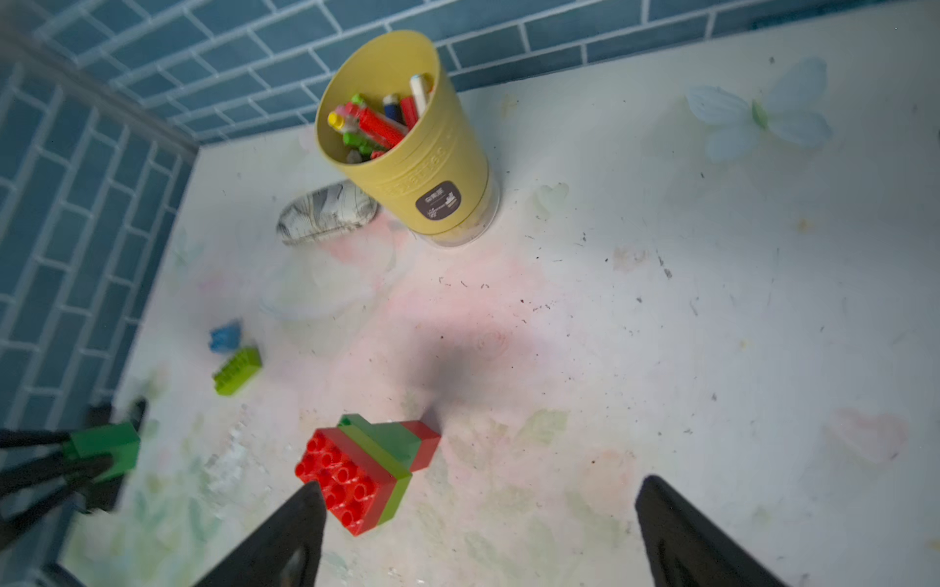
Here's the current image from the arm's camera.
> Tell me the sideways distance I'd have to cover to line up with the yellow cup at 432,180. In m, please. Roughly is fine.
left by 0.04
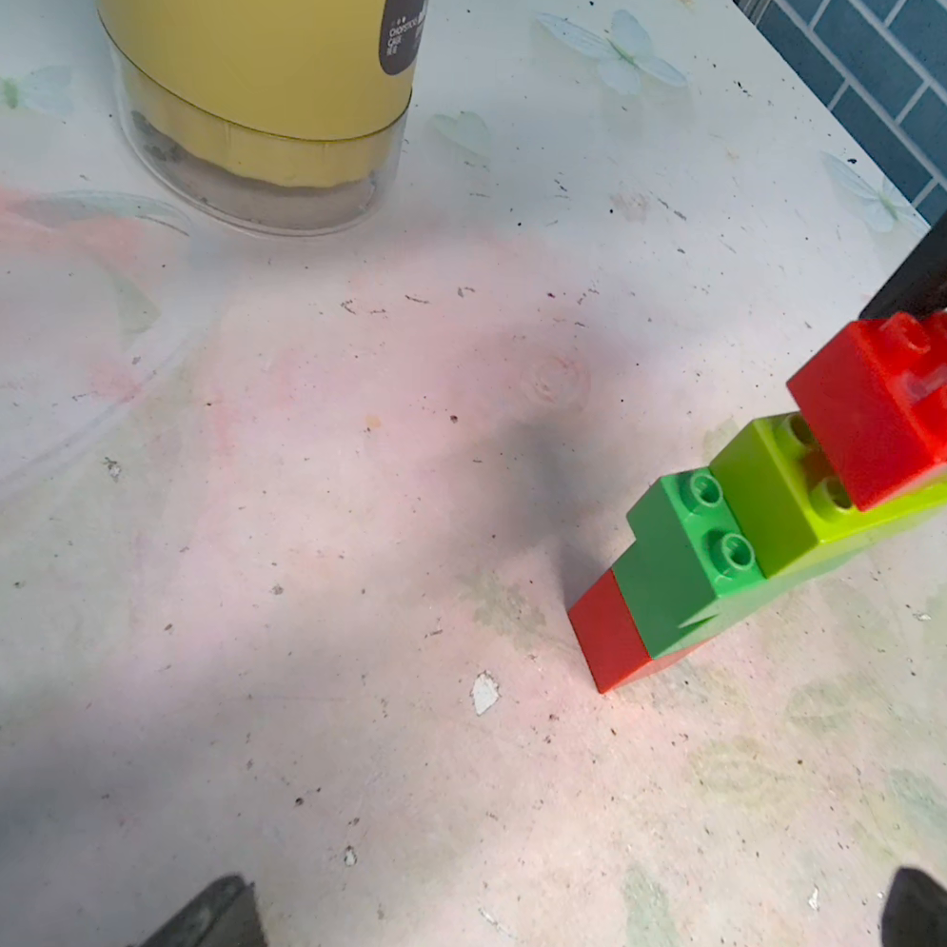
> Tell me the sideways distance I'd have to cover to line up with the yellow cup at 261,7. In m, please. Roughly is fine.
left by 0.09
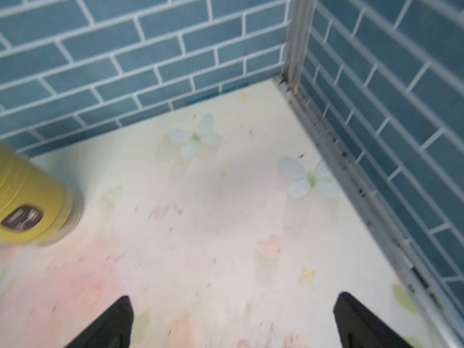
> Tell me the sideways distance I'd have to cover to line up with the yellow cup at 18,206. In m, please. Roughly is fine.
left by 0.29
